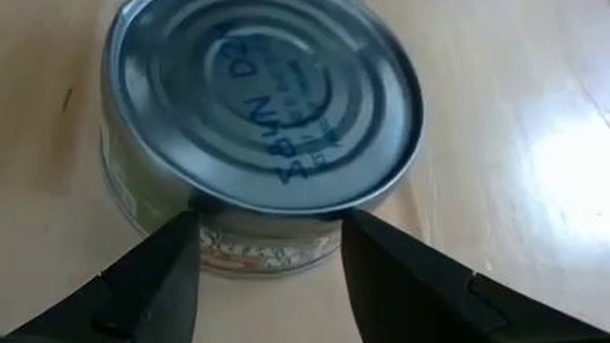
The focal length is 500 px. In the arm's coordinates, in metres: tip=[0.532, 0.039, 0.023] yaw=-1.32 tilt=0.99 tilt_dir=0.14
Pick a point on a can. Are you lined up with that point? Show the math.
Can: at (260, 111)
Where the gripper would land, going straight down: (283, 238)
Gap right in the picture ≈ -0.007 m
Gap up in the picture ≈ 0.025 m
Picture right, in the arm's axes = (cos(yaw), sin(yaw)) = (cos(-1.32), sin(-1.32)) = (0.248, -0.969)
Picture up, in the arm's axes = (-sin(yaw), cos(yaw)) = (0.969, 0.248)
Move = gap right · picture right + gap up · picture up = -0.007 · (0.248, -0.969) + 0.025 · (0.969, 0.248) = (0.022, 0.013) m
New position = tip + move = (0.532, 0.039) + (0.022, 0.013) = (0.554, 0.052) m
Length of the move = √(0.022² + 0.013²) = 0.026 m
Lined up (within 0.02 m)? 0.026 ≥ 0.02, so no
